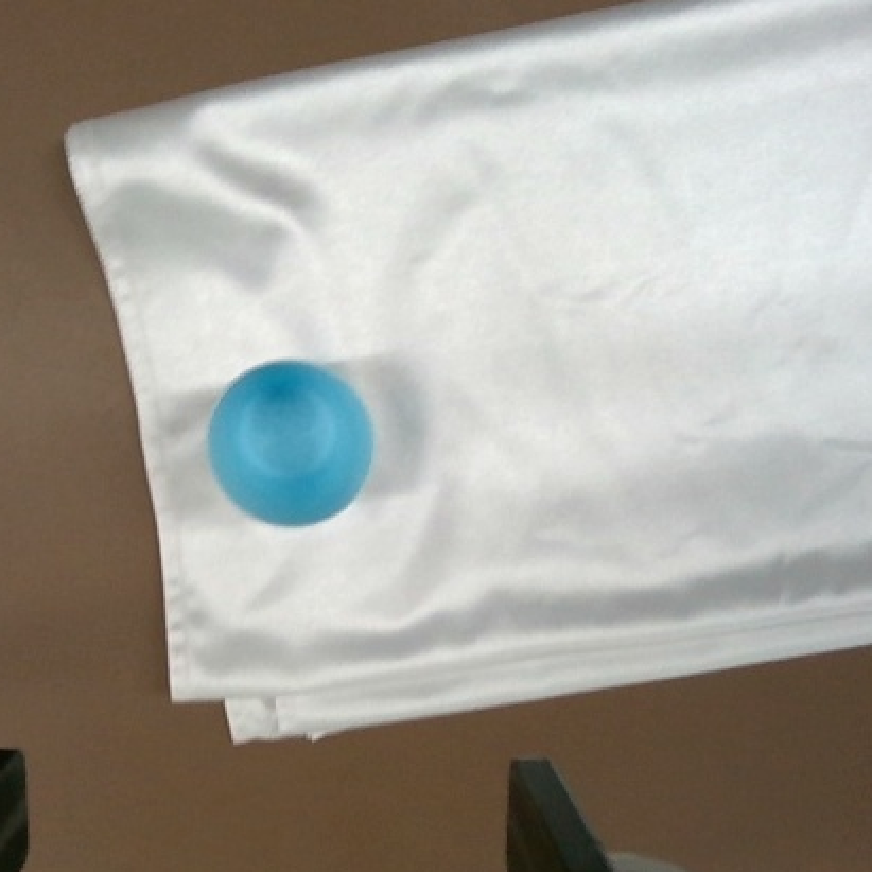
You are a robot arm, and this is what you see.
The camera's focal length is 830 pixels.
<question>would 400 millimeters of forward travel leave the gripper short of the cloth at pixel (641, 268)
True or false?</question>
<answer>False.</answer>
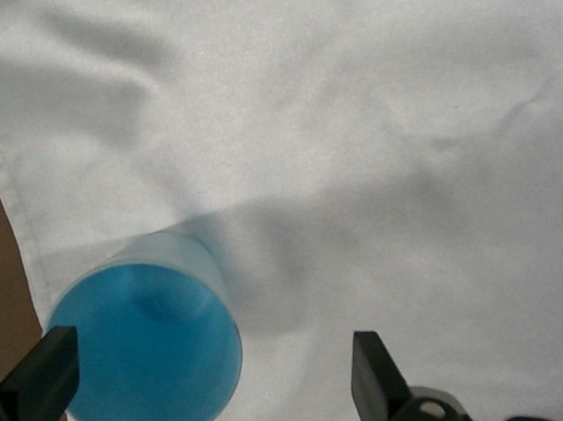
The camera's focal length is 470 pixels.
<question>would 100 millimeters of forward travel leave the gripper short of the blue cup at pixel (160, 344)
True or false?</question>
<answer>False.</answer>
